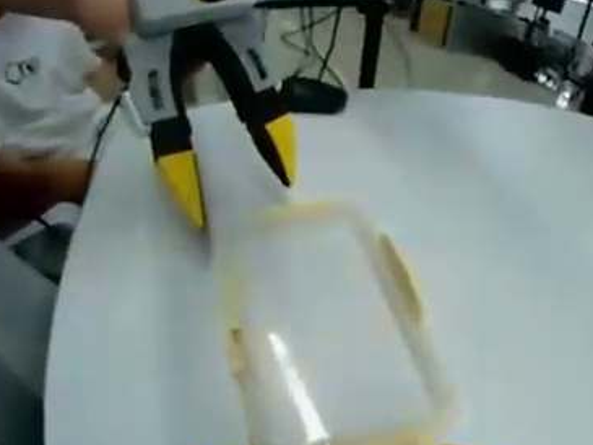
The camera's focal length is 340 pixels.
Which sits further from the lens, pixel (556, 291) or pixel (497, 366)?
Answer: pixel (556, 291)
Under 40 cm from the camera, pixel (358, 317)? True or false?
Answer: true
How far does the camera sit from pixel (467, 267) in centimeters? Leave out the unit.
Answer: 23.1
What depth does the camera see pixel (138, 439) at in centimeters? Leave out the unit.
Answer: 14.8
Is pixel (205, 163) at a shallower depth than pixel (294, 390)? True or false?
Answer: false
